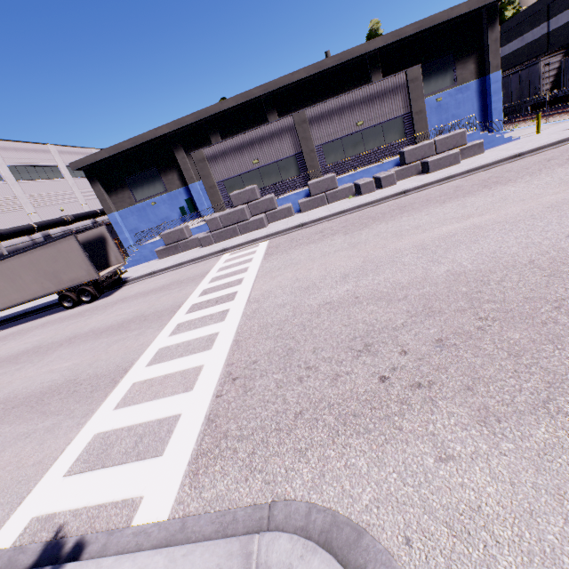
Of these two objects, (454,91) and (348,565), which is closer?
(348,565)

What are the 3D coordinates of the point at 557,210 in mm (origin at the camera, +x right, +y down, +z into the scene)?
(7537, -2047, 7844)

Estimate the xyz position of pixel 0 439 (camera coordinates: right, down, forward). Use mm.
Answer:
(-6373, 3481, 6383)

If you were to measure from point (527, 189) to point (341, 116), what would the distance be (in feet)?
46.3

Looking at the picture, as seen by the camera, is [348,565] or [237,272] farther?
[237,272]

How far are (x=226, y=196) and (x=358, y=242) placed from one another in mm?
14958

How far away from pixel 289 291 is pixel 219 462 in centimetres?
542

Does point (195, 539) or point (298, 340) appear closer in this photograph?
point (195, 539)

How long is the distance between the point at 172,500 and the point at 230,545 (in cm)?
136

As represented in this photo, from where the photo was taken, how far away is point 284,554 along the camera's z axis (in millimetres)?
2545

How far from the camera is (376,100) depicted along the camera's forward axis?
19.9 metres

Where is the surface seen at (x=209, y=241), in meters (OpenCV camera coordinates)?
(-5.37, -3.08, 20.34)

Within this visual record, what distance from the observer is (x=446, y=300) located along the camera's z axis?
18.7ft

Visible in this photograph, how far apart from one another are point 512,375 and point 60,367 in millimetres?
11664

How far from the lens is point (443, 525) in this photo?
2602mm

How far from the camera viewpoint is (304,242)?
13664mm

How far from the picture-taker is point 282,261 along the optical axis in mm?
11891

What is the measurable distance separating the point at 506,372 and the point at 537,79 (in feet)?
132

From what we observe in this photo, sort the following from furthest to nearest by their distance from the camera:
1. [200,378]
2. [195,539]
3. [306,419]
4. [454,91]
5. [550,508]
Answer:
[454,91] → [200,378] → [306,419] → [195,539] → [550,508]

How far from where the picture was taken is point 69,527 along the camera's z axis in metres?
3.82

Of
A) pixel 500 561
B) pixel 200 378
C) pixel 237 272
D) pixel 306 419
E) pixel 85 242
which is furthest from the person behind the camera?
pixel 85 242

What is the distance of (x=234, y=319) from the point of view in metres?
8.18

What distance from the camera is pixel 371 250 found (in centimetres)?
973
